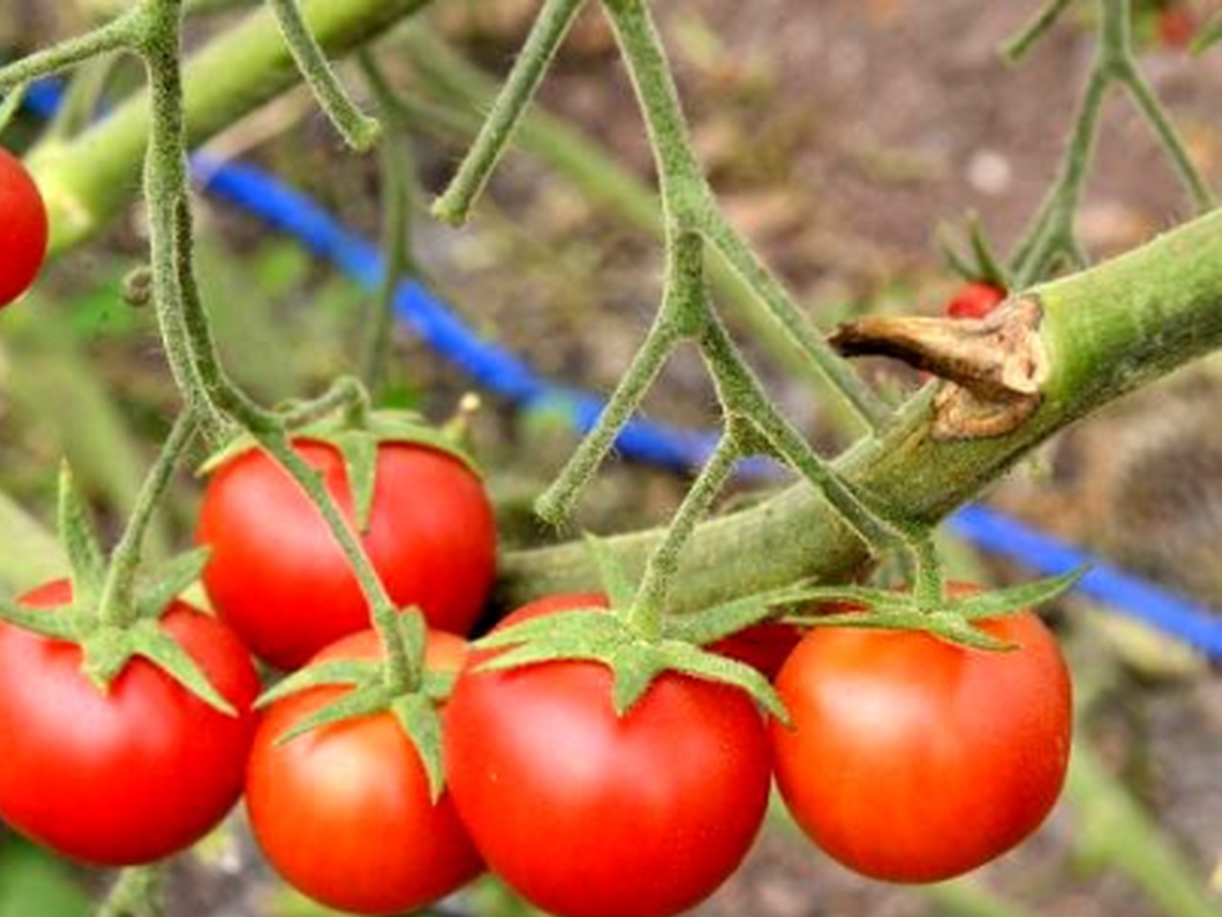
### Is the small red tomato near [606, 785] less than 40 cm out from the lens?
yes

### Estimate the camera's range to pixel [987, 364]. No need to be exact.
It's about 29 cm away.

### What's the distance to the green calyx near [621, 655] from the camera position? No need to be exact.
31 cm or so.

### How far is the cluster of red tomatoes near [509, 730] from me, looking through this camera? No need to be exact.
I'd estimate 31 cm.

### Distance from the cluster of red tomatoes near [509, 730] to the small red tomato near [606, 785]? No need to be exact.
They're about 1 cm apart.

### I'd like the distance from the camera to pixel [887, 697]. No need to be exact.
I'd say 31 cm.

